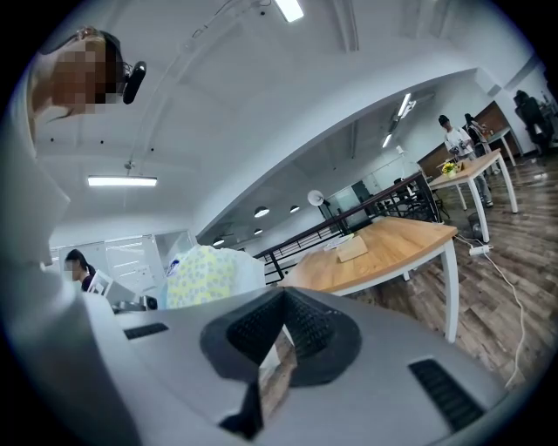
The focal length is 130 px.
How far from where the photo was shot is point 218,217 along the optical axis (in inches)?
112.02

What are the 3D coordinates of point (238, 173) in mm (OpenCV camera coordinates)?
(-866, -946, 2429)

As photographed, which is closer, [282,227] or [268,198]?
[268,198]

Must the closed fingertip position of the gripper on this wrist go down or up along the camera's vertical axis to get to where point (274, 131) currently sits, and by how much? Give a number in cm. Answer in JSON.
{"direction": "up", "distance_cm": 162.4}

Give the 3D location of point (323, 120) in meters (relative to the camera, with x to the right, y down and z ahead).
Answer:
(0.604, -1.511, 1.630)

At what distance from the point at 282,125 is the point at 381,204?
14.817ft

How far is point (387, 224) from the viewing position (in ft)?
2.944

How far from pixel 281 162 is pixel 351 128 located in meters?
3.779

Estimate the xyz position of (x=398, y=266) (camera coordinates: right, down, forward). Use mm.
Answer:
(461, 180, 404)

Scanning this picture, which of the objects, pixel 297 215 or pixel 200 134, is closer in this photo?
pixel 200 134

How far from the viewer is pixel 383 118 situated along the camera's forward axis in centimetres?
321.9

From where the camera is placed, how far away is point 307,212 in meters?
6.791

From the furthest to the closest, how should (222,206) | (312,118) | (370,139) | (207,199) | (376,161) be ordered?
(376,161), (370,139), (207,199), (222,206), (312,118)

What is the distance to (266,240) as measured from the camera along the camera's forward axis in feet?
24.054

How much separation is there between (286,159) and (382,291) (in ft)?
7.298

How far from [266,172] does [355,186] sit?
17.787 ft

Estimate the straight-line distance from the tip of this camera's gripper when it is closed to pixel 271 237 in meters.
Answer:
7.185

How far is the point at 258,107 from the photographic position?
2.082 metres

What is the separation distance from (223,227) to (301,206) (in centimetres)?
401.7

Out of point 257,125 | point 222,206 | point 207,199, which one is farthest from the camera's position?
point 207,199

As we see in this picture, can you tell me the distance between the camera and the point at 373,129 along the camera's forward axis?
12.541ft

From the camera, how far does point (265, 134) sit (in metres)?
2.116

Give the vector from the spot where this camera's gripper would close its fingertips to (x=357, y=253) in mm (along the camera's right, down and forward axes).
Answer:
(428, 124, 569)

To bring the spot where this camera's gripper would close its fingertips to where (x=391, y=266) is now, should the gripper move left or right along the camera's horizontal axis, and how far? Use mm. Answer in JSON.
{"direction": "right", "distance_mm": 437}

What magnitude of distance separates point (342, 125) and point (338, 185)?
4971 millimetres

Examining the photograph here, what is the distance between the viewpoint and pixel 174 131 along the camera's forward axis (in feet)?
6.075

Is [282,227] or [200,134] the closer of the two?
[200,134]
